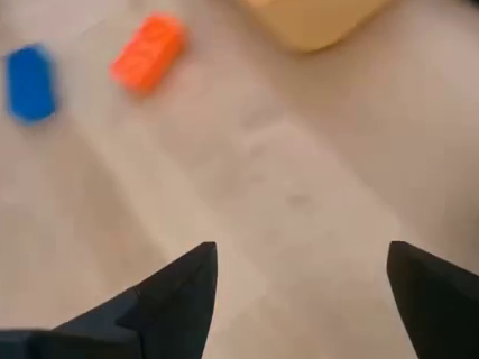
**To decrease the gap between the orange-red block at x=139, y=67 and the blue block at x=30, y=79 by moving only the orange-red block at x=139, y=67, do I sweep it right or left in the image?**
Left

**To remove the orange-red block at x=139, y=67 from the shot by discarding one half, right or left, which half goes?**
Left

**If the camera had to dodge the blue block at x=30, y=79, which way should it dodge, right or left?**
Right

